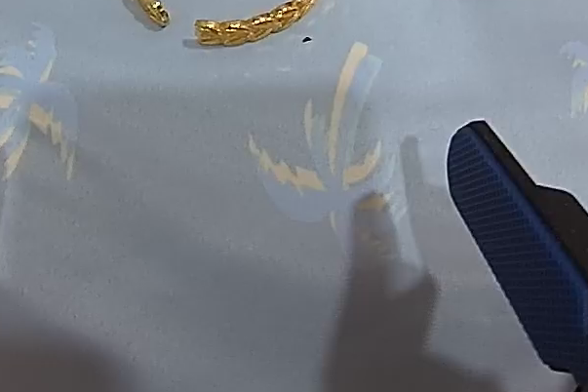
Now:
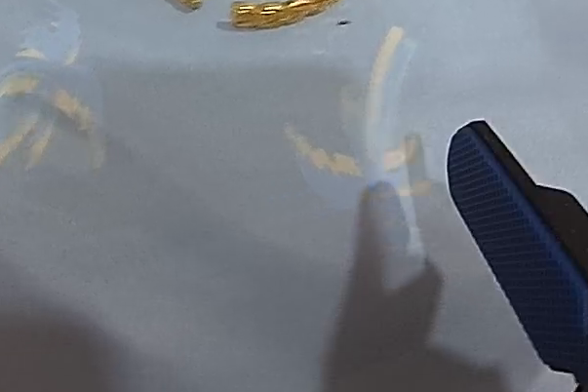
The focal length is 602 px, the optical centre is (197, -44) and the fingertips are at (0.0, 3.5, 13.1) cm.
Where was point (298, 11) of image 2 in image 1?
[262, 28]
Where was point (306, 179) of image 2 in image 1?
[268, 193]
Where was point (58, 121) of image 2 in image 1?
[31, 135]
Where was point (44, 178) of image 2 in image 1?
[19, 190]
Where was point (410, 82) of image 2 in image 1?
[374, 98]
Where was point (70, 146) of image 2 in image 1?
[43, 159]
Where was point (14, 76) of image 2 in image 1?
out of view
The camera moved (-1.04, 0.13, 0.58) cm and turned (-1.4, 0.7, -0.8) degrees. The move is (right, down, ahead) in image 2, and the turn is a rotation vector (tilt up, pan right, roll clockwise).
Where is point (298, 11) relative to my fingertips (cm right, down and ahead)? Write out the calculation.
Same point in image 1: (262, 28)
Lens distortion: small
Corrected for the turn = (262, 28) rotated by (1.4, -0.7, 0.8) degrees = (254, 14)
Shift in x = 254 − 298 = -44 px
Pixels from centre = 254 − 197 = 57 px
Depth = (focal length × move right − pixels from centre × move ahead) / shift = (602 × (-1.04) − 57 × 0.58) / (-44) = (-626.08 − 33.06) / (-44) = -659.14 / (-44) = 15.0 cm
Right of the camera = (x − centre x) × depth / focal length = (298 − 197) × 15.0 / 602 = 2.5 cm
Down from the camera = (y − centre y) × depth / focal length = (11 − (-44)) × 15.0 / 602 = 1.4 cm
From the fingertips = (right, down, depth) − fingertips = (2.5, 1.4, 15.0) − (0.0, 3.5, 13.1) = (2.5, -2.1, 1.9) cm
Between the fingers? no
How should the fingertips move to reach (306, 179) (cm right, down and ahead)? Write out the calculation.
Same point in image 1: (268, 193)
Lens distortion: significant, but it mostly cancels in the depth
Corrected for the turn = (268, 193) rotated by (1.4, -0.7, 0.8) degrees = (257, 177)
Shift in x = 257 − 306 = -49 px
Pixels from centre = 257 − 197 = 60 px
Depth = (focal length × move right − pixels from centre × move ahead) / shift = (602 × (-1.04) − 60 × 0.58) / (-49) = (-626.08 − 34.8) / (-49) = -660.88 / (-49) = 13.5 cm
Right of the camera ≈ 2.6 cm
Down from the camera ≈ 5.3 cm
From the fingertips = (right, down, depth) − fingertips = (2.6, 5.3, 13.5) − (0.0, 3.5, 13.1) = (2.6, 1.8, 0.4) cm
Between the fingers? no
